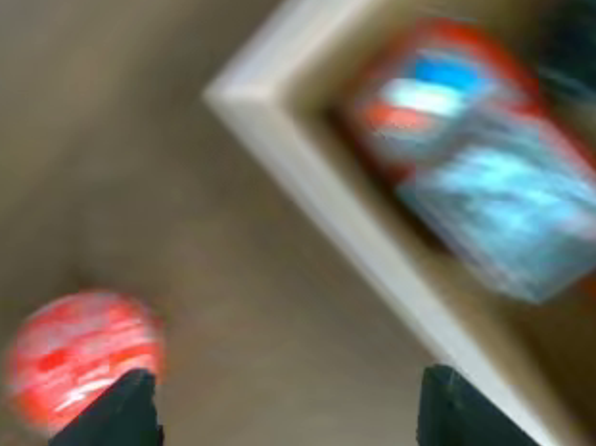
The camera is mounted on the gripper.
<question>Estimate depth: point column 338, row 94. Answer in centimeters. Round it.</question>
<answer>Its depth is about 22 centimeters.</answer>
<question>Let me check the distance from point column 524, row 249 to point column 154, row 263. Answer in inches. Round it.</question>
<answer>approx 8 inches</answer>
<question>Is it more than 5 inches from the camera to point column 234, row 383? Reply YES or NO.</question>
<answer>YES</answer>
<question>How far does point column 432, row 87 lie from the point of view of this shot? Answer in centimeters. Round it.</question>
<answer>Maybe 20 centimeters.</answer>
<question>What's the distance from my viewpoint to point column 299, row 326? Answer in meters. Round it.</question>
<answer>That's 0.30 meters.</answer>
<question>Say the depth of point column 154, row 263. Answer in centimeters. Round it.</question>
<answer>The depth is 33 centimeters.</answer>
